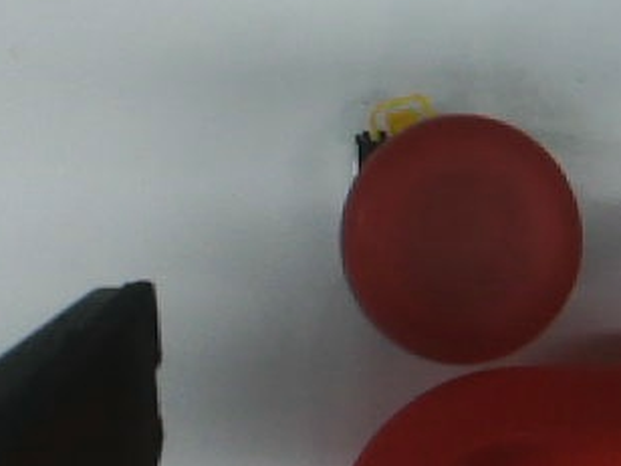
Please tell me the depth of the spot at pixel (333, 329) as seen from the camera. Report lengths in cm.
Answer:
23.3 centimetres
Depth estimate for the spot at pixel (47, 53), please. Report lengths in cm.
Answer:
23.0 centimetres
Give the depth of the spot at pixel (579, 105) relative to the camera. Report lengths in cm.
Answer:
23.0 centimetres
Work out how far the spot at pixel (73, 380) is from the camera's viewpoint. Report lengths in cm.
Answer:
9.6 centimetres
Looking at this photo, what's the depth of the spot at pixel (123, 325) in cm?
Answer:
10.8 centimetres
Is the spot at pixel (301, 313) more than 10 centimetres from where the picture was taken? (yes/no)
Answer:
Yes
